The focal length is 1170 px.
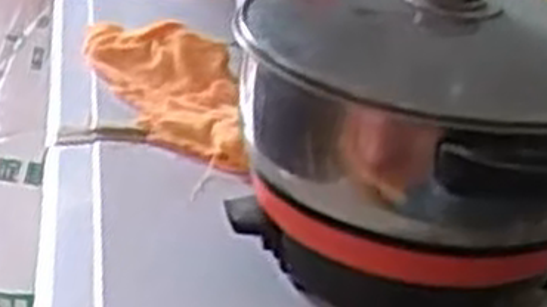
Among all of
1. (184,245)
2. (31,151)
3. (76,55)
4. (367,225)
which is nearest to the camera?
(367,225)

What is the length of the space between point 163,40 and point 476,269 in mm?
586

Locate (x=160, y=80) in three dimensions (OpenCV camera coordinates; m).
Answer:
(-0.122, -0.079, 1.254)

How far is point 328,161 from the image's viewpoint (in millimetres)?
906

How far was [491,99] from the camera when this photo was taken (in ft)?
2.85

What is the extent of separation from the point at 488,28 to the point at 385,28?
0.07 meters

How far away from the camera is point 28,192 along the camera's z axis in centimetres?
220.2

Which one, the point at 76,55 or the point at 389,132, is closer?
the point at 389,132

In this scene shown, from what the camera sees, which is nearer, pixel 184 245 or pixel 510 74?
pixel 510 74

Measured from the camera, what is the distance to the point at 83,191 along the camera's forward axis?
1153mm

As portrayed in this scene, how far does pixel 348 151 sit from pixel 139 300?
0.815 feet

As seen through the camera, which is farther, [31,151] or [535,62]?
[31,151]

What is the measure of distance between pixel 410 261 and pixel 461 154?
116 mm

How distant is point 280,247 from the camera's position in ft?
2.84

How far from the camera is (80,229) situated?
3.846 ft

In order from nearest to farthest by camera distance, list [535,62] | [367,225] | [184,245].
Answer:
1. [367,225]
2. [535,62]
3. [184,245]

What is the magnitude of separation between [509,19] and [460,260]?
181 millimetres

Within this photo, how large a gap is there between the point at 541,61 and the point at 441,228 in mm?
169

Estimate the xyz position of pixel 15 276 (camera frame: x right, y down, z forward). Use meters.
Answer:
(-0.492, 0.236, 2.201)

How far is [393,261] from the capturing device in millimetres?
796

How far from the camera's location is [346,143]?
894mm

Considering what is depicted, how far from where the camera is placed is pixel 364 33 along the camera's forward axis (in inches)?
32.47

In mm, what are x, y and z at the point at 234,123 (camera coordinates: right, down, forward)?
(-38, -30, 1146)
